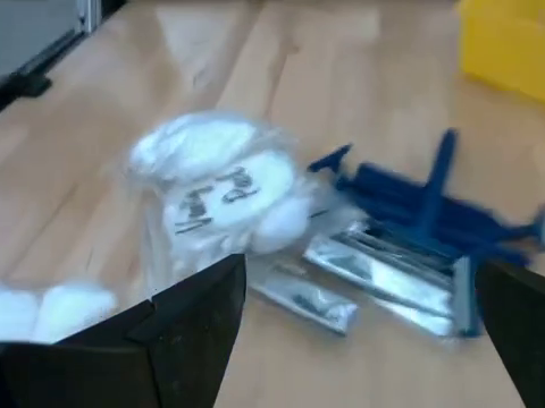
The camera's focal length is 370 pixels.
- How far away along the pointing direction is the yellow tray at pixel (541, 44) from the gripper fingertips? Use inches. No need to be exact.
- 7 in.
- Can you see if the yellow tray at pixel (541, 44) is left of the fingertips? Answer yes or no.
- No.
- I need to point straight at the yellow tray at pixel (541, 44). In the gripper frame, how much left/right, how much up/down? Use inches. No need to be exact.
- Right: 6 in, up: 3 in.
